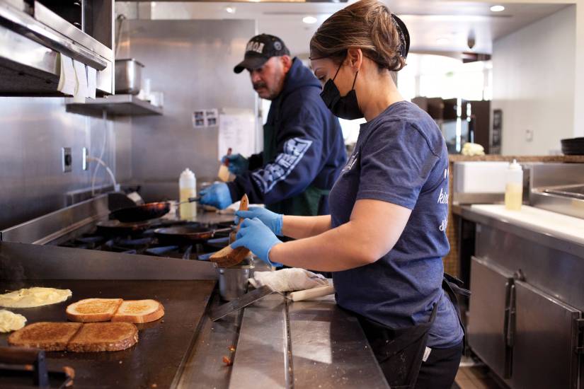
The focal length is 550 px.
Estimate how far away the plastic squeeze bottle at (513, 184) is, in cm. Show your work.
Edge pixels: (515, 159), (512, 210)
True size ≈ 30.5 cm
Size in the image = √((515 − 512)² + (210 − 159)²) = 51 px
Depth = focal length × true size ÷ size in the image = 550 × 30.5 ÷ 51 = 328.9 cm
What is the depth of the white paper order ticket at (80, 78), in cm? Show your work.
Edge pixels: (80, 62), (80, 102)
True size ≈ 10.3 cm
Size in the image = 102 − 62 = 40 px
Depth = focal length × true size ÷ size in the image = 550 × 10.3 ÷ 40 = 141.6 cm
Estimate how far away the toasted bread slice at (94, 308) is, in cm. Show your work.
Edge pixels: (65, 310), (117, 310)
True size ≈ 13.3 cm
Size in the image = 117 − 65 = 52 px
Depth = focal length × true size ÷ size in the image = 550 × 13.3 ÷ 52 = 140.7 cm
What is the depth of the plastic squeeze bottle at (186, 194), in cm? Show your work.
Edge pixels: (187, 167), (187, 220)
True size ≈ 33.0 cm
Size in the image = 220 − 167 = 53 px
Depth = focal length × true size ÷ size in the image = 550 × 33.0 ÷ 53 = 342.5 cm
